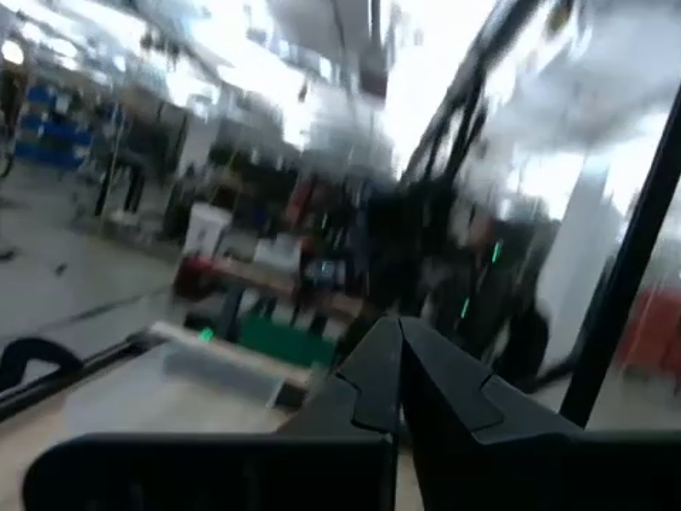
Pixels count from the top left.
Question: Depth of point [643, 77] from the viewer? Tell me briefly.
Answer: Roughly 12.0 feet.

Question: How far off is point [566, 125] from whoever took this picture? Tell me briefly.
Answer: That's 12.9 feet.

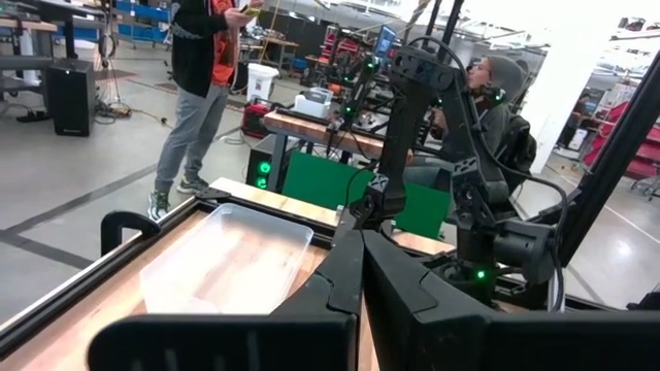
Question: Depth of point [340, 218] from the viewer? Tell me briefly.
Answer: Roughly 2.6 feet.

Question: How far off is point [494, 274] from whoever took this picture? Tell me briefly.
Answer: That's 1.7 feet.

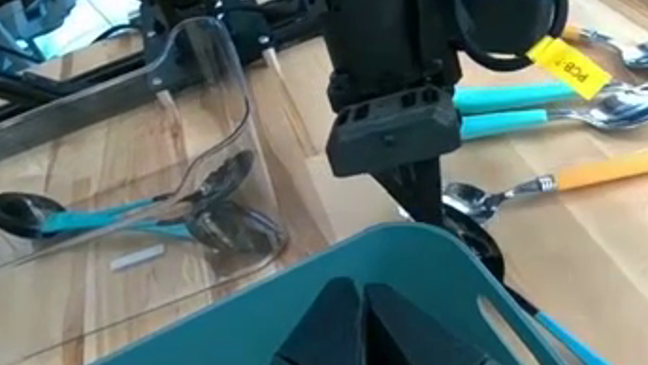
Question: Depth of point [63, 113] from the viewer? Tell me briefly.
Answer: Roughly 1.9 feet.

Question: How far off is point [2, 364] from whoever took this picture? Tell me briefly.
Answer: That's 1.3 feet.

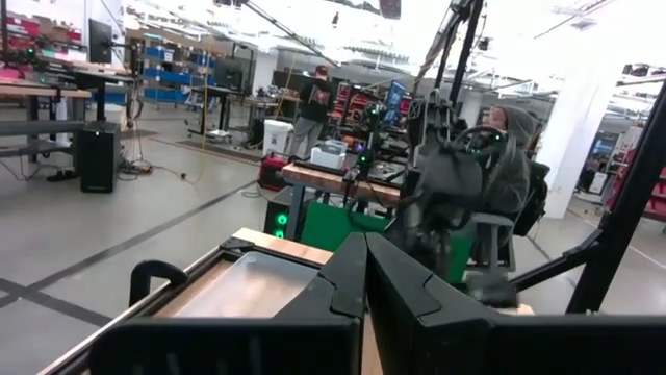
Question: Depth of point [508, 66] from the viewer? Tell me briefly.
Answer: Roughly 15.1 feet.

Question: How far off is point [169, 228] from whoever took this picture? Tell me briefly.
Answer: That's 8.8 feet.

